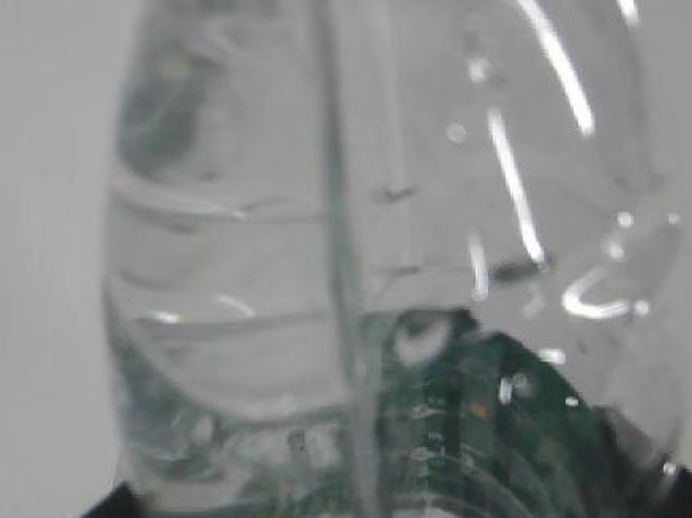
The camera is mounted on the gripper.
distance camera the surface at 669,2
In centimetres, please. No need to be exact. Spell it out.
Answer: Thirty-one centimetres.
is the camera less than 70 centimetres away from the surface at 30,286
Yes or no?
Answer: Yes.
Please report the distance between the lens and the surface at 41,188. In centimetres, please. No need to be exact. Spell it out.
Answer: Thirty-five centimetres.
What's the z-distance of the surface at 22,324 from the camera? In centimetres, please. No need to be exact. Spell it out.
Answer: Thirty-five centimetres.
